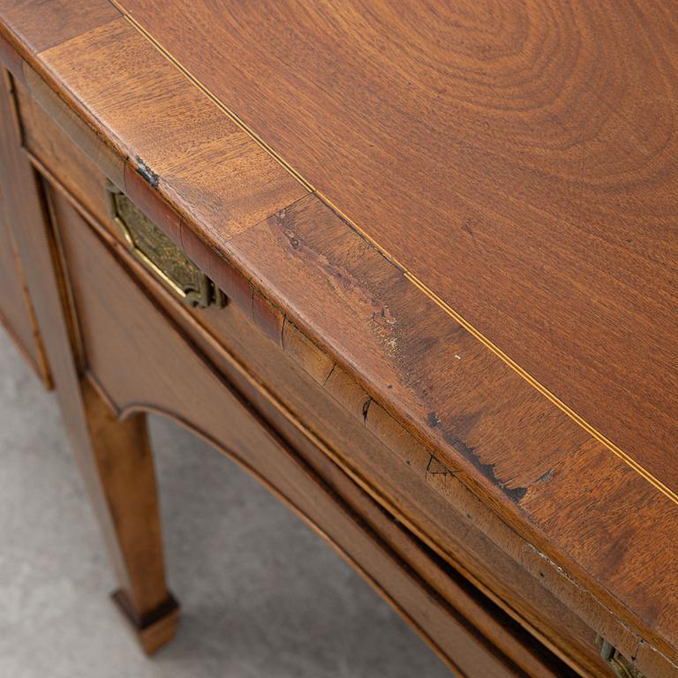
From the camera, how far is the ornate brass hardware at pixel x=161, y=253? Its depth is about 70.5 cm.
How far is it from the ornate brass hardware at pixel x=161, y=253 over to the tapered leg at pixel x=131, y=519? Straight line: 44.1 cm.
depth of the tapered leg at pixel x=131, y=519 The camera is 110.2 cm from the tapered leg at pixel x=131, y=519.
